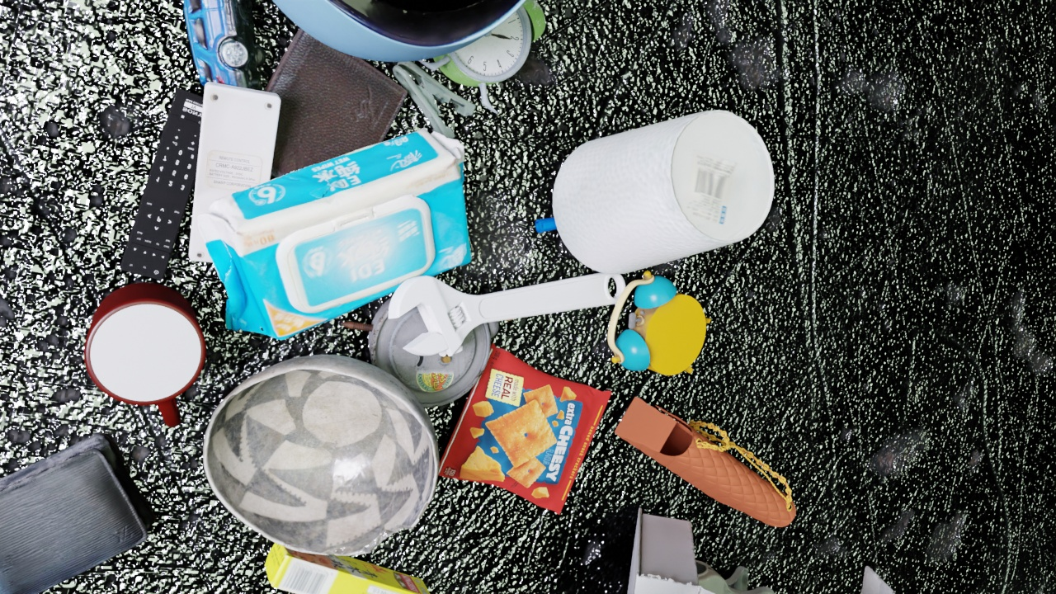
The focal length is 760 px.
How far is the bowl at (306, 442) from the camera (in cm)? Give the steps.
Endpoints: (204, 454), (438, 454)
True span ≈ 18.7 cm
Apparent span = 438 − 204 = 234 px
Depth = focal length × true span / apparent span = 760 × 18.7 / 234 = 60.7 cm
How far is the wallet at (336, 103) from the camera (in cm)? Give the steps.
Endpoints: (337, 50), (274, 176)
True span ≈ 11.1 cm
Apparent span = √((337 − 274)² + (176 − 50)²) = 141 px
Depth = focal length × true span / apparent span = 760 × 11.1 / 141 = 59.8 cm
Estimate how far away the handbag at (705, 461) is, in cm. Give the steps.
Endpoints: (628, 407), (794, 517)
True span ≈ 20.7 cm
Apparent span = √((794 − 628)² + (517 − 407)²) = 199 px
Depth = focal length × true span / apparent span = 760 × 20.7 / 199 = 79.1 cm
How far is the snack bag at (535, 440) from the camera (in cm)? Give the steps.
Endpoints: (502, 348), (451, 478)
True span ≈ 13.2 cm
Apparent span = √((502 − 451)² + (478 − 348)²) = 140 px
Depth = focal length × true span / apparent span = 760 × 13.2 / 140 = 71.7 cm
